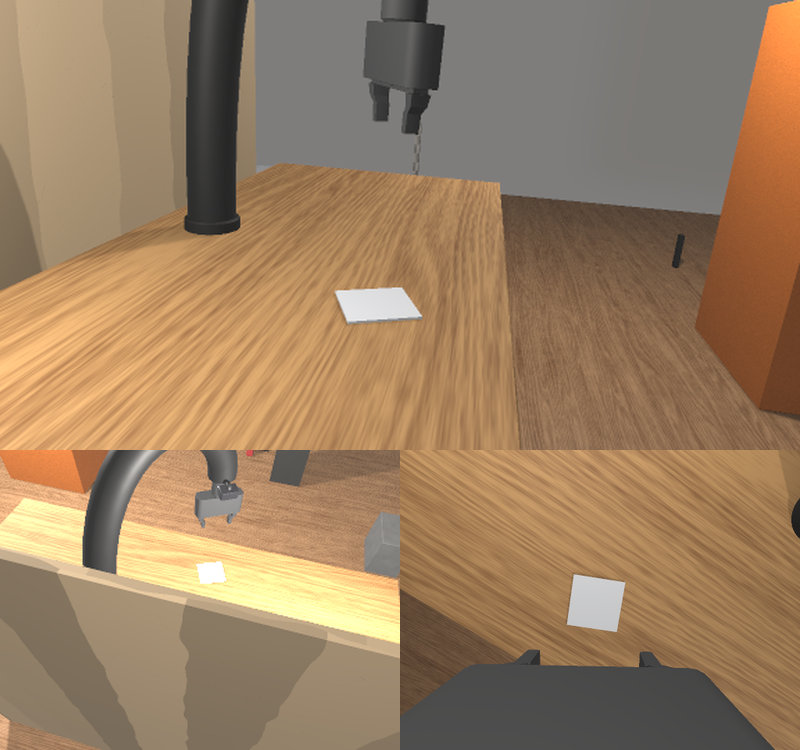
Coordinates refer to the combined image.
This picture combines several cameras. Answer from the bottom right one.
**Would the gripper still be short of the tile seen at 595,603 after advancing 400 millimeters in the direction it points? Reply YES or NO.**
NO

